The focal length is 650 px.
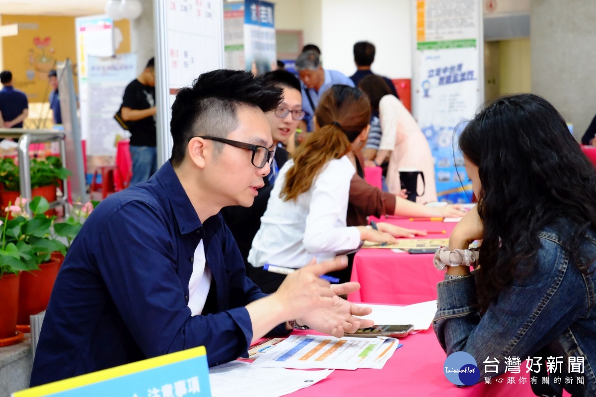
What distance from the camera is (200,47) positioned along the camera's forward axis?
108 inches

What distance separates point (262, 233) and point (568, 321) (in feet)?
5.49

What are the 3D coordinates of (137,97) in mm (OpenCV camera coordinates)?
(-1509, -952, 6117)

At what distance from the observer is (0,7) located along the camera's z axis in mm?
13422

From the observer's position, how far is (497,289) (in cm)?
124

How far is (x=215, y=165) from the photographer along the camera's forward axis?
56.1 inches

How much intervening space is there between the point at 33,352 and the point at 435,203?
225 centimetres

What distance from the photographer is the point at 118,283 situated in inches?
48.8

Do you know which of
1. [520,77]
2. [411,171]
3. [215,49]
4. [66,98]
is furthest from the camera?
[520,77]

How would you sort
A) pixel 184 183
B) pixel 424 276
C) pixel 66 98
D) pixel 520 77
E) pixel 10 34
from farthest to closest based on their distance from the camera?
pixel 10 34, pixel 520 77, pixel 66 98, pixel 424 276, pixel 184 183

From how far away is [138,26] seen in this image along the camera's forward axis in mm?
7602

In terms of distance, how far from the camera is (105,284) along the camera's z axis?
1295 millimetres

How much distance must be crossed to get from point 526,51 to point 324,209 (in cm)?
759

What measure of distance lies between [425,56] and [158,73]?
474cm

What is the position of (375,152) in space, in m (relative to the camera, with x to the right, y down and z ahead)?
(0.65, -0.39, 5.46)

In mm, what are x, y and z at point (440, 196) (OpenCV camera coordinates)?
(1466, -23, 6668)

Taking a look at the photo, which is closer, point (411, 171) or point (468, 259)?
point (468, 259)

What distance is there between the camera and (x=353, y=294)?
2.50 meters

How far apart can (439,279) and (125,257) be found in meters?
1.44

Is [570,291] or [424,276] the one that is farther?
[424,276]

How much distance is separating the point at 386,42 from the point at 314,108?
5.56 m

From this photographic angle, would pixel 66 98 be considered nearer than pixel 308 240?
No

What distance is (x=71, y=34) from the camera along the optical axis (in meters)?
14.9
